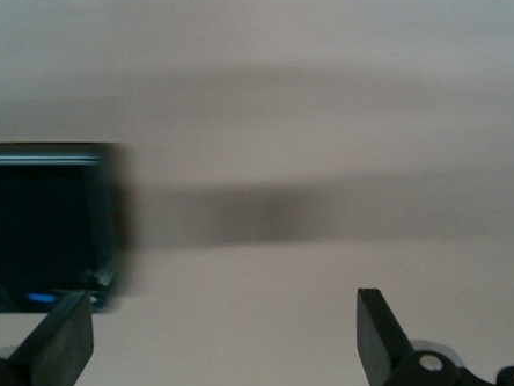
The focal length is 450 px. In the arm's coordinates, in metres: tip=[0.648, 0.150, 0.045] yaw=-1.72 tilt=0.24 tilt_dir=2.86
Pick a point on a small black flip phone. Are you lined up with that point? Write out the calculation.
Small black flip phone: at (30, 221)
Going straight down, the gripper lands at: (236, 223)
Error right in the picture ≈ -0.092 m
Error up in the picture ≈ 0.008 m
Picture right, in the arm's axes = (cos(yaw), sin(yaw)) = (cos(-1.72), sin(-1.72)) = (-0.149, -0.989)
Picture up, in the arm's axes = (-sin(yaw), cos(yaw)) = (0.989, -0.149)
Move = error right × picture right + error up × picture up = -0.092 × (-0.149, -0.989) + 0.008 × (0.989, -0.149) = (0.022, 0.090) m
Goal = tip + move = (0.648, 0.150) + (0.022, 0.090) = (0.670, 0.240) m
Distance to move = √(0.022² + 0.090²) = 0.093 m
Lined up (within 0.02 m)? 0.093 ≥ 0.02, so no
